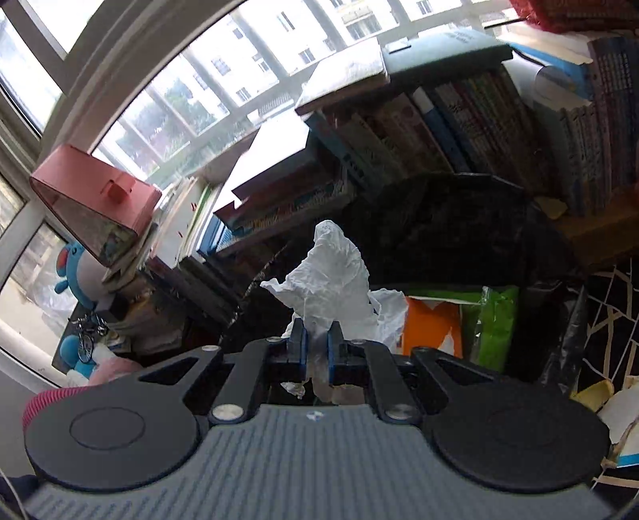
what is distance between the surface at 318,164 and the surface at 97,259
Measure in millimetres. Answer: About 480 millimeters.
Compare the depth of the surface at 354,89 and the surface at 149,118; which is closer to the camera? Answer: Closer: the surface at 354,89
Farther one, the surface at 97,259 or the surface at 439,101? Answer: The surface at 97,259 is deeper.
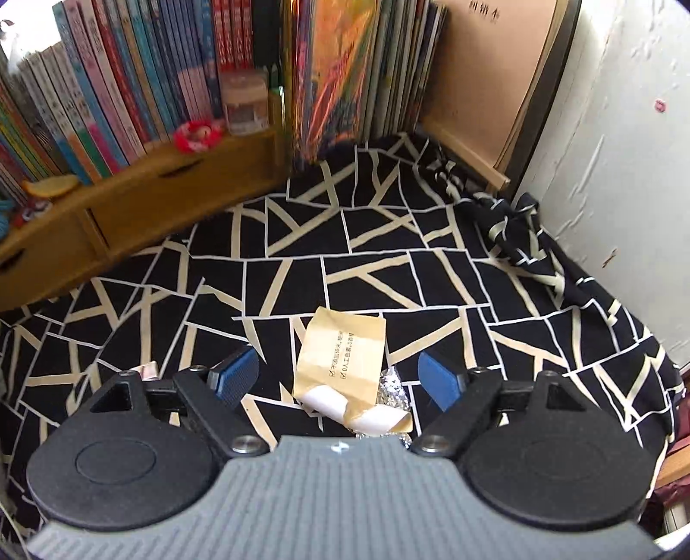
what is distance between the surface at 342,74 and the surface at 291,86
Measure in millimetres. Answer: About 59 millimeters.
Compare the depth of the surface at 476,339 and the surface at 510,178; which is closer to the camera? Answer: Closer: the surface at 476,339
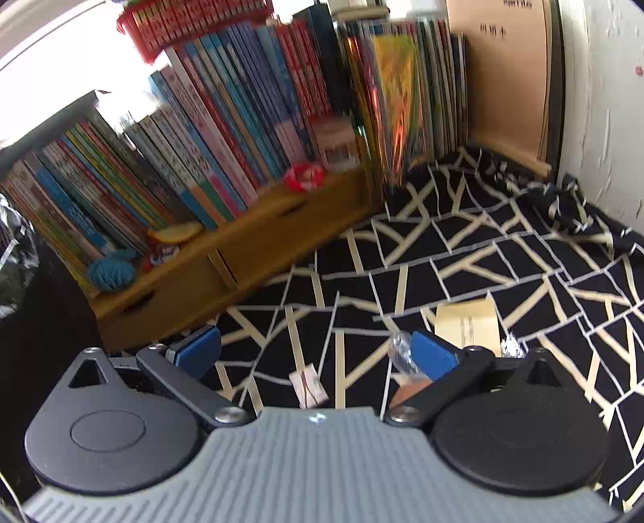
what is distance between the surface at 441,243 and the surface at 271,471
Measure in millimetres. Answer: About 361 millimeters.
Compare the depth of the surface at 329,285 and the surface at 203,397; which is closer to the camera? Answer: Closer: the surface at 203,397
